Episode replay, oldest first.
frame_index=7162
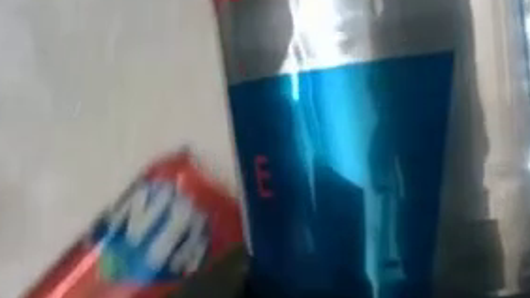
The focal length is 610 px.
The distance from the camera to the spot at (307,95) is 6.8 centimetres.
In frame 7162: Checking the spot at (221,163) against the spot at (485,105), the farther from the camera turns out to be the spot at (221,163).
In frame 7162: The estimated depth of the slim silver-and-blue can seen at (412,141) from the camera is 6.4 centimetres.
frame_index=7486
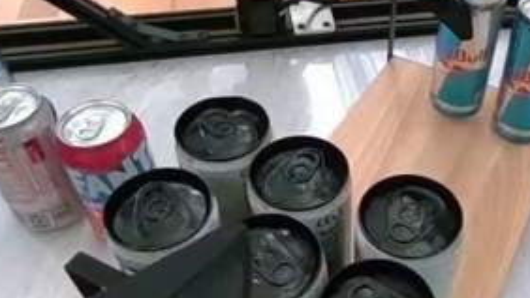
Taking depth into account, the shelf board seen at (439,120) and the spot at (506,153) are 7.4 centimetres apart.
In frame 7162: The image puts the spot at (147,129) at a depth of 38.4 centimetres.
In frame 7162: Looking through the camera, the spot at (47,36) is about 42.2 centimetres away.
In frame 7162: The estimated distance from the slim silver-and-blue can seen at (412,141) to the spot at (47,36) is 39.4 centimetres.
